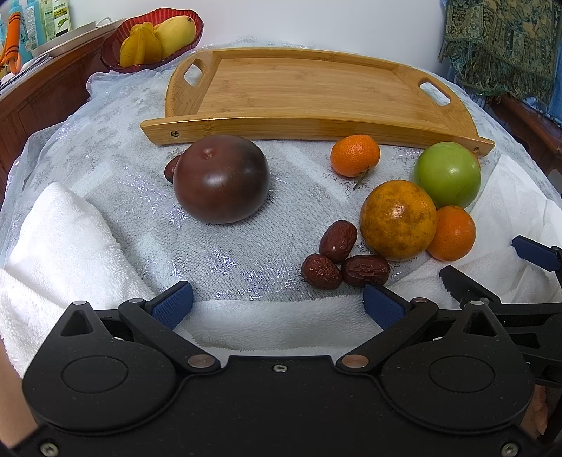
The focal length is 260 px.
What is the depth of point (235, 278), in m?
0.16
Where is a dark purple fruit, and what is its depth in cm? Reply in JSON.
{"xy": [221, 179], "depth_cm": 15.3}
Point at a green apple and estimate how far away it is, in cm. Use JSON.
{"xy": [447, 174], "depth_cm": 16.4}
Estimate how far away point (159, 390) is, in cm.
4.5
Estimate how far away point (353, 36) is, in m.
0.60
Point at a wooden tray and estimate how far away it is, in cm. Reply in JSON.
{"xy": [302, 88], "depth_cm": 29.3}
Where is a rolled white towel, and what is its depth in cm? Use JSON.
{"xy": [60, 231], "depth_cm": 12.7}
